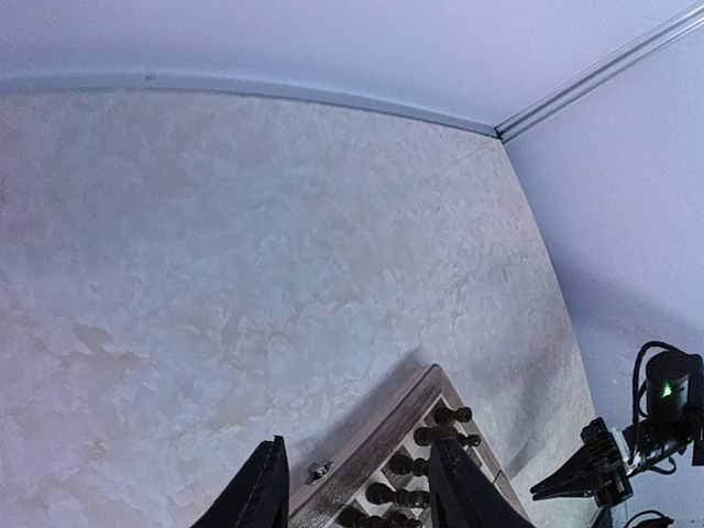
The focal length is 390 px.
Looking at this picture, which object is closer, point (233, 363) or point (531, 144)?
point (233, 363)

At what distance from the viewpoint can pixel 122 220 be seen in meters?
0.241

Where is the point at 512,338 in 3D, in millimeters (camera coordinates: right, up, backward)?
(205, -95, -469)

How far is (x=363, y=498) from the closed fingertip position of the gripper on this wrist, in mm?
198

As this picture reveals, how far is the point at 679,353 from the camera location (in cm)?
31.0

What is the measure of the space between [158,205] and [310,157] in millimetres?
157

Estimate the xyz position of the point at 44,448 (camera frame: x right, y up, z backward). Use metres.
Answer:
(-0.185, -0.110, -0.163)

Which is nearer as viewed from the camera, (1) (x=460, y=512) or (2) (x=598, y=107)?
(1) (x=460, y=512)

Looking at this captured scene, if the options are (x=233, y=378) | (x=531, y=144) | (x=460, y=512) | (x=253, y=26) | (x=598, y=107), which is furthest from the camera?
(x=531, y=144)

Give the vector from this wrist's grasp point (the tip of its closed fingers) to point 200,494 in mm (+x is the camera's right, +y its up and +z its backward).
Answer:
(-101, -100, -116)

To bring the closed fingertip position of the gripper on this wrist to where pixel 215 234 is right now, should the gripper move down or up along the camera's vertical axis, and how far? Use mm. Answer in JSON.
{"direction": "up", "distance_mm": 73}

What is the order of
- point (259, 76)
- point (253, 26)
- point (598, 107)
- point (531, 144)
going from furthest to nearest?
1. point (531, 144)
2. point (598, 107)
3. point (259, 76)
4. point (253, 26)

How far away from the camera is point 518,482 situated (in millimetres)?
393

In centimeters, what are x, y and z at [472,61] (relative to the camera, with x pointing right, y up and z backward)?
(16.1, 27.6, -46.1)

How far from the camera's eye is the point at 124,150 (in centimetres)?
25.5

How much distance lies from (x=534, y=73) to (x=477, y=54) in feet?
0.477

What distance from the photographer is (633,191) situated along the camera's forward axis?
54.6 centimetres

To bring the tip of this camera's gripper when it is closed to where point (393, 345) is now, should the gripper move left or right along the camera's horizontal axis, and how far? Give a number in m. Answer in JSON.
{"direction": "right", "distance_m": 0.035}

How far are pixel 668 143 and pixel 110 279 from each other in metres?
0.767

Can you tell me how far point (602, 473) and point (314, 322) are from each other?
1.080ft

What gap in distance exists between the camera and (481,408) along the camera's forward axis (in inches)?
15.47

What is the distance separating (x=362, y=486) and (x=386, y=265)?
20.5 centimetres

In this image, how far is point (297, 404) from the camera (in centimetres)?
27.5

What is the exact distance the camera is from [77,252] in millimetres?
215

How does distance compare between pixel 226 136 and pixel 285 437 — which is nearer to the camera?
pixel 285 437

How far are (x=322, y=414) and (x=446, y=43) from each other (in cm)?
42.6

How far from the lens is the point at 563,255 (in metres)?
0.668
